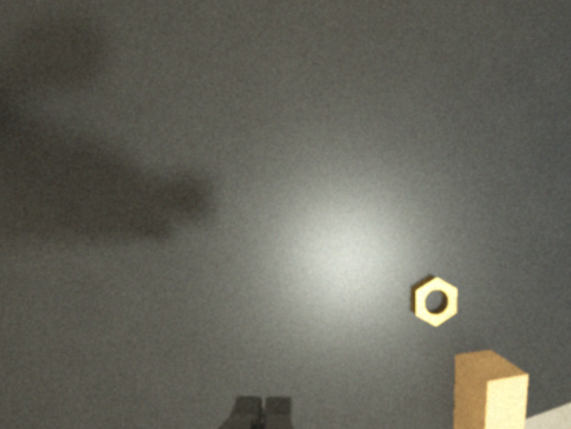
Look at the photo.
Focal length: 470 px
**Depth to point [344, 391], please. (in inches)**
about 16.6 in

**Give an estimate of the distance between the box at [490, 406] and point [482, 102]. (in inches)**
about 11.2 in

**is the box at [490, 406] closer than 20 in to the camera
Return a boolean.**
true

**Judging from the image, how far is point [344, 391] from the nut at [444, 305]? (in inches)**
about 5.0 in

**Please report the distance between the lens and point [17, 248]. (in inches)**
about 16.7 in

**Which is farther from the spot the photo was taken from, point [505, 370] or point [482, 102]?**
point [482, 102]

